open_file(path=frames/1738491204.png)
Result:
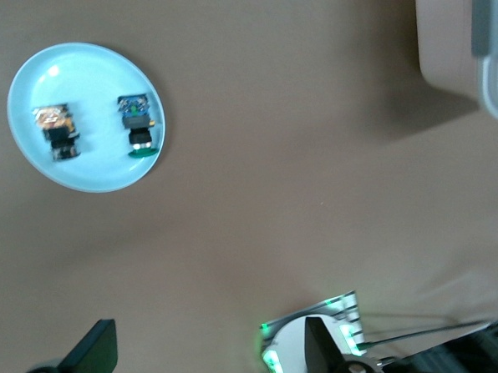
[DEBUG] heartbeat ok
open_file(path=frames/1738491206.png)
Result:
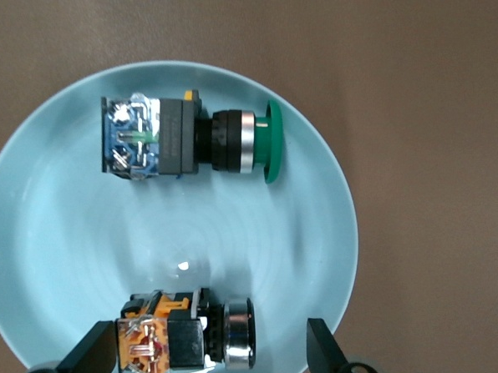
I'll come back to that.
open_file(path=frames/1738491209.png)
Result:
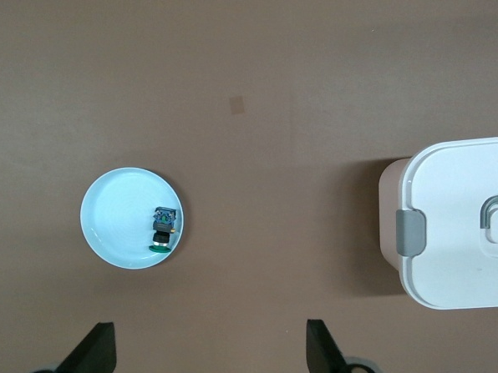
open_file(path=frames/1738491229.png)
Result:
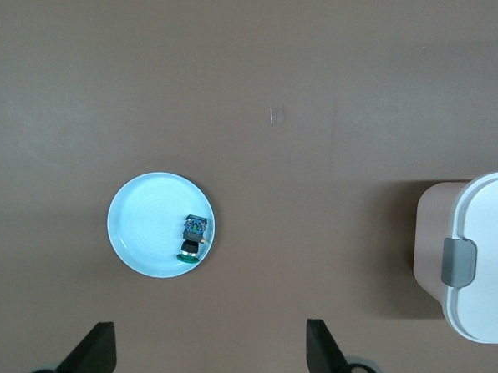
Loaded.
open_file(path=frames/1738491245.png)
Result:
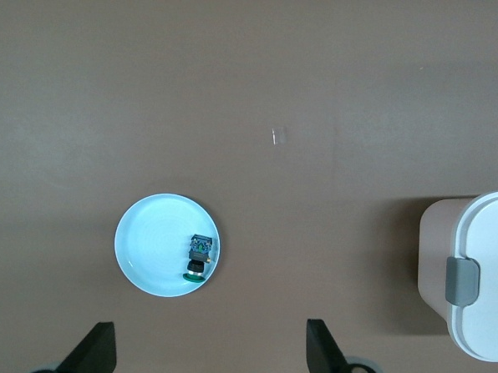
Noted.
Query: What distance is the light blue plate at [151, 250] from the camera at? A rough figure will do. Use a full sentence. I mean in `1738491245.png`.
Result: The distance between the lens and the light blue plate at [151, 250] is 585 mm.
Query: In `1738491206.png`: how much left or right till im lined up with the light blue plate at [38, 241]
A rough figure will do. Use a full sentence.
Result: Lining my fingers up with the light blue plate at [38, 241] takes a sideways move of 92 mm left.
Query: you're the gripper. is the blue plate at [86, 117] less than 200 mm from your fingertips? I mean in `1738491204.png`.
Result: No
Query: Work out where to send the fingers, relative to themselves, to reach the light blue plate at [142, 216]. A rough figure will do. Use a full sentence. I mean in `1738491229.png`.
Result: For the jaws to reach the light blue plate at [142, 216], they need to travel 149 mm left, 6 mm up and 408 mm forward.
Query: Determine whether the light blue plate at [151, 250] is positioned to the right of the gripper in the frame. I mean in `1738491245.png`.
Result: No
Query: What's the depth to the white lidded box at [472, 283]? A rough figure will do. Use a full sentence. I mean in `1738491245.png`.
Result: The white lidded box at [472, 283] sits 427 mm from the camera.
